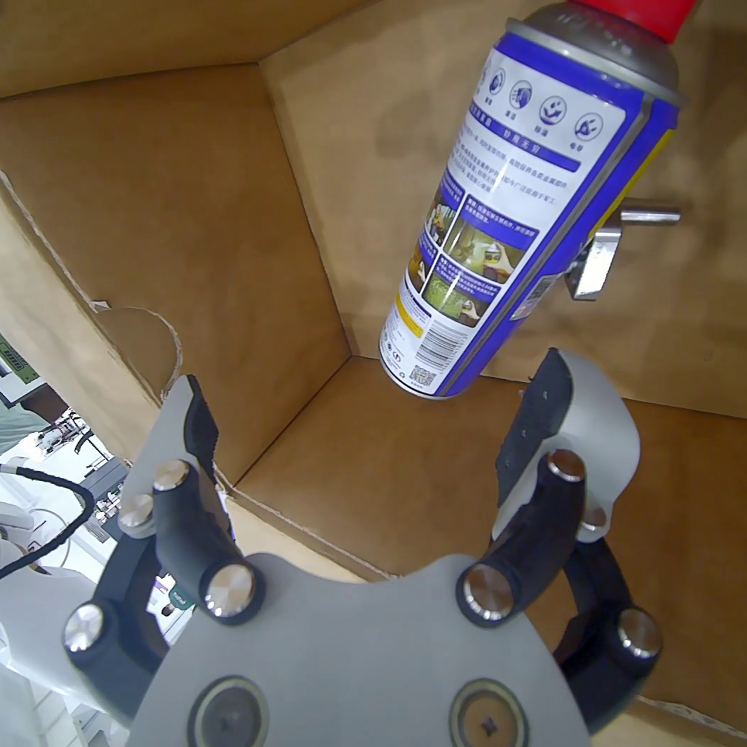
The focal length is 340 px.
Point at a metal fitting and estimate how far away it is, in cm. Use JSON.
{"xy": [593, 259], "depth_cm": 14.5}
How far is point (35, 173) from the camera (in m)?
0.119
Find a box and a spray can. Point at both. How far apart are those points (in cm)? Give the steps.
Box: pixel (144, 211), depth: about 15.4 cm
Spray can: pixel (533, 207), depth: about 10.9 cm
Difference across the image: about 16.1 cm
Depth difference = 15.4 - 10.9 = 4.5 cm
Total distance = sqrt(difference across the image^2 + depth difference^2) = sqrt(16.1^2 + 4.5^2) = 16.7 cm
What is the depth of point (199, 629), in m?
0.053
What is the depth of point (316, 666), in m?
0.049
